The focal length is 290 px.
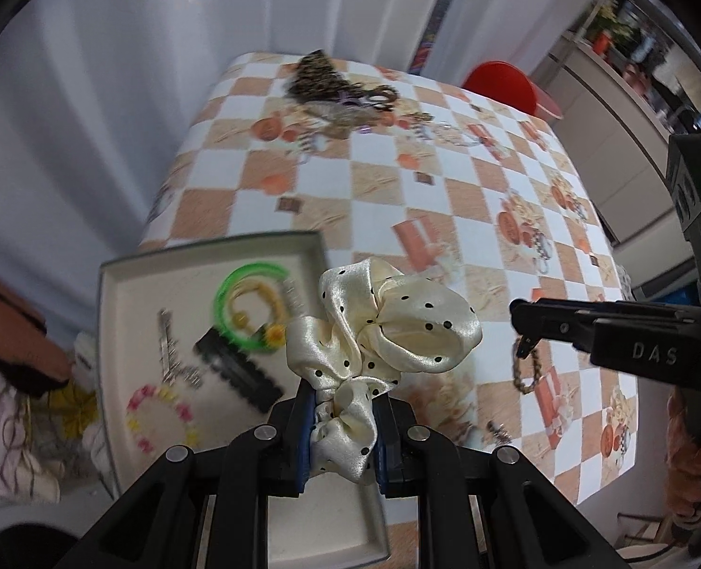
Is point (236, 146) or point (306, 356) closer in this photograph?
point (306, 356)

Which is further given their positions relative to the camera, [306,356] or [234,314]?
[234,314]

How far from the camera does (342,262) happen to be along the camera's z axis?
0.284m

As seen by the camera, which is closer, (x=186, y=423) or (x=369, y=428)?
(x=369, y=428)

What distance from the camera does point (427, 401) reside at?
249mm

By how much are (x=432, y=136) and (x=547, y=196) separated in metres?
0.235

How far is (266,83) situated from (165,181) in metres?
0.241

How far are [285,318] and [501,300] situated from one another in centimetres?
24.1

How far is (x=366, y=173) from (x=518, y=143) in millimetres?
375

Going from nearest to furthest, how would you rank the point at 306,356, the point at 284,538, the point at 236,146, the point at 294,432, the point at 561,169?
the point at 294,432, the point at 306,356, the point at 284,538, the point at 236,146, the point at 561,169

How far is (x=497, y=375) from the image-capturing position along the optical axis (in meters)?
0.273

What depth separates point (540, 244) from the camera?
36.2 cm

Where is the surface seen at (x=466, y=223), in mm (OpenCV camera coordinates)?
(145, -78, 341)

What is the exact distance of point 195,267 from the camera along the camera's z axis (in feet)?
0.807

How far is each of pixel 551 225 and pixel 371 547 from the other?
49.6 centimetres

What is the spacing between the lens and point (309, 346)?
0.100 meters

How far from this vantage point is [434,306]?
0.101 metres

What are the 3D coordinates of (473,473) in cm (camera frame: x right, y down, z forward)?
(3.3, 4.9, 6.0)

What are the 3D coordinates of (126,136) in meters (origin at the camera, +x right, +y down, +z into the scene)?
(-0.353, -0.245, 0.319)

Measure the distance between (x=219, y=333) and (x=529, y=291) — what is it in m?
0.354

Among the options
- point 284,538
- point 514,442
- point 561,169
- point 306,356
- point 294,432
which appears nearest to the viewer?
point 294,432

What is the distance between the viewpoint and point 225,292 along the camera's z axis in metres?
0.234

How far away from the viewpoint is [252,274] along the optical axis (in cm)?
25.1
